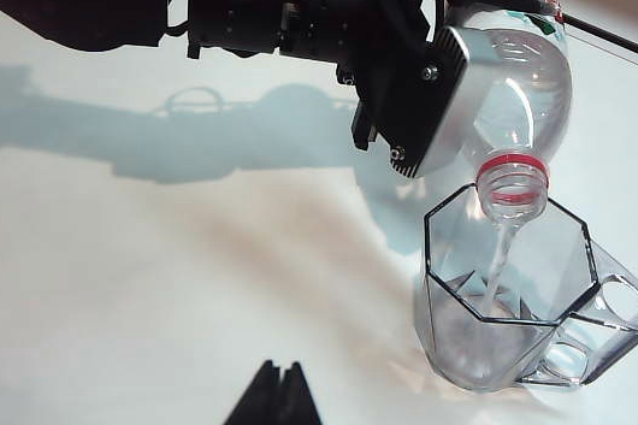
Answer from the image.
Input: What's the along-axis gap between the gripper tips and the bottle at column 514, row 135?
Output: 16.6 cm.
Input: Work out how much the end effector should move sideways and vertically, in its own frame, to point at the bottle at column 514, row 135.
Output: 8.9 cm right, 3.7 cm down.
